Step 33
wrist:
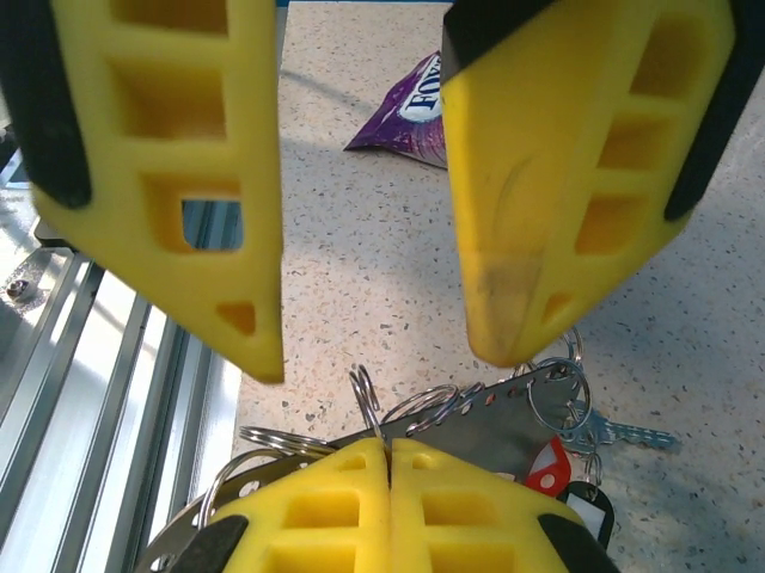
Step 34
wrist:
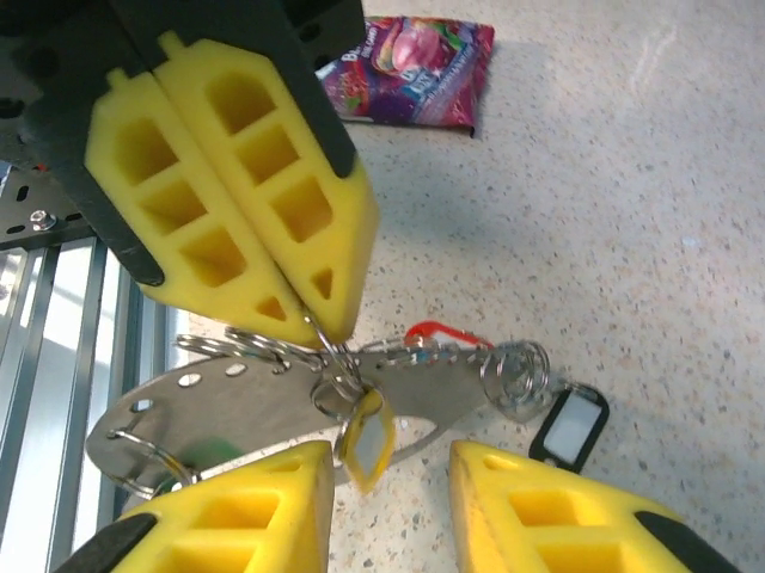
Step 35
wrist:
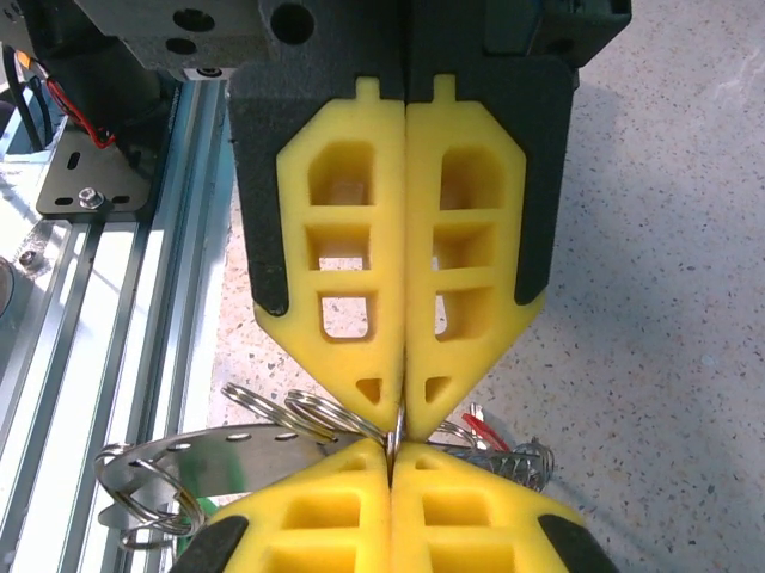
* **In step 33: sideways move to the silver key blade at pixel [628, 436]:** right: 10.4 cm
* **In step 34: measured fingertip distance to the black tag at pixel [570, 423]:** 14.2 cm
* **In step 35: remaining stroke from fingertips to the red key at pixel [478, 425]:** 11.8 cm
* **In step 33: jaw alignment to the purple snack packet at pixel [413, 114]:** right: 1.6 cm, up: 4.1 cm
